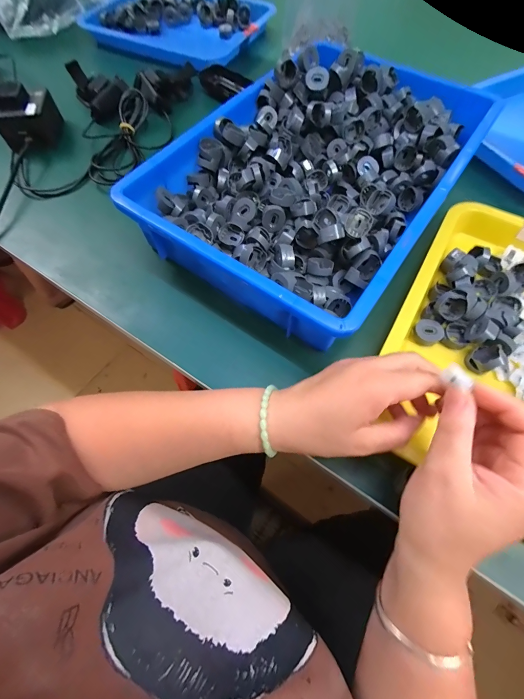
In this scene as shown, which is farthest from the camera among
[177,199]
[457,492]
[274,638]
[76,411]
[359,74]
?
[359,74]

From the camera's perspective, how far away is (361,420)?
0.211 m

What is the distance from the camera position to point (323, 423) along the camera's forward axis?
21.2 cm

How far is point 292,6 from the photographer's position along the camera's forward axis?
1.385ft

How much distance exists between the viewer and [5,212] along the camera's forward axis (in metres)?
0.384

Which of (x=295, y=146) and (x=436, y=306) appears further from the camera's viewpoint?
(x=295, y=146)

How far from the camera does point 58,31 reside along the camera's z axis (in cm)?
55.4

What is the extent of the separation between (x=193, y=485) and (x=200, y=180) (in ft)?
1.438

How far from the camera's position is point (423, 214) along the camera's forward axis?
300 mm

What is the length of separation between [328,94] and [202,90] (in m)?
0.246

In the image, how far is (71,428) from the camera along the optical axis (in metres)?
0.255

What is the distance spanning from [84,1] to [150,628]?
95.2 cm

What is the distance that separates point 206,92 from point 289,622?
28.46 inches

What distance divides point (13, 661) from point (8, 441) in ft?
0.436

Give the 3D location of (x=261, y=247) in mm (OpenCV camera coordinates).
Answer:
(0, -109, 319)

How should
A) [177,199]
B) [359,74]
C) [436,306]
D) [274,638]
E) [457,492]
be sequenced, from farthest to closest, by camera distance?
[359,74] > [177,199] > [436,306] > [274,638] > [457,492]

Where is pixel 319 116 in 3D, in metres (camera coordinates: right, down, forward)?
(0.073, -0.297, 0.381)

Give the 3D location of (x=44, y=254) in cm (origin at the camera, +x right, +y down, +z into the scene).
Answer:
(-26.7, -11.6, 36.6)

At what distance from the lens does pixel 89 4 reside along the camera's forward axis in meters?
0.570

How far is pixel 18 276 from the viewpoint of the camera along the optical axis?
1.056m

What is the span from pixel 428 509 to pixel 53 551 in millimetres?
233

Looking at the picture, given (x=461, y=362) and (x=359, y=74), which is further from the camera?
(x=359, y=74)

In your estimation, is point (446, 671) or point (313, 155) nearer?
point (446, 671)
